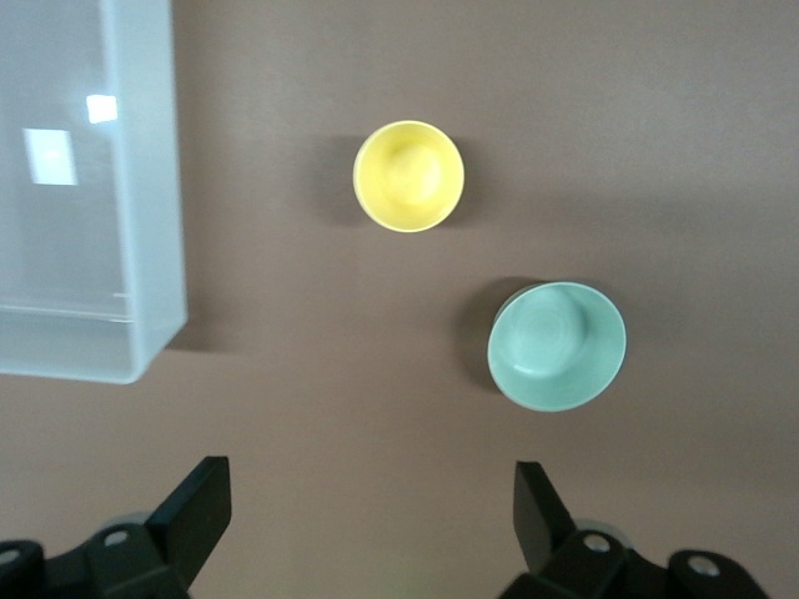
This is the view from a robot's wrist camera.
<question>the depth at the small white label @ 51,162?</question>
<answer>about 41.7 cm</answer>
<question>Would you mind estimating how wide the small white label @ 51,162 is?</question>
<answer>about 3.7 cm</answer>
